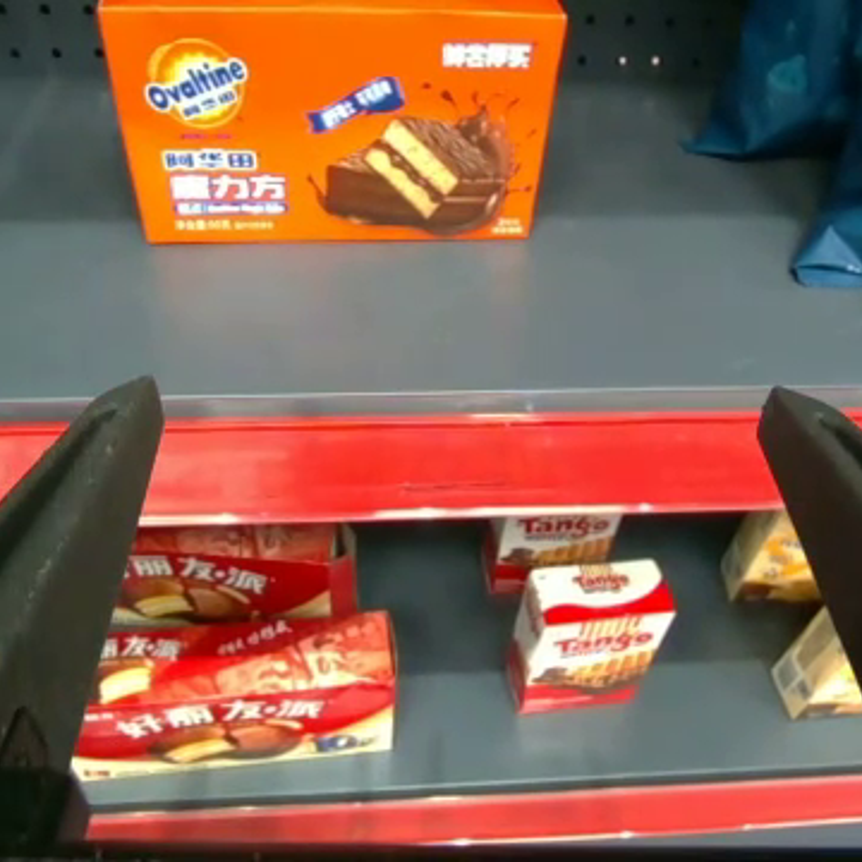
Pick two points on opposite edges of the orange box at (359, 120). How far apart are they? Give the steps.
Physical size ≈ 16.4 cm
Edge pixels: (120, 120), (547, 120)
Size in the image = 547 - 120 = 427 px
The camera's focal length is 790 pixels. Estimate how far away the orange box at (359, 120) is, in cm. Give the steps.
Depth = focal length · physical size / size in the image = 790 · 16.4 / 427 = 30.3 cm
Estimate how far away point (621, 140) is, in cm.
43.2
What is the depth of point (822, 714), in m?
0.622
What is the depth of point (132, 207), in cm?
35.7
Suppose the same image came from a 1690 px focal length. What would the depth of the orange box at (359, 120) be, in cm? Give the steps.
Depth = focal length · physical size / size in the image = 1690 · 16.4 / 427 = 64.9 cm
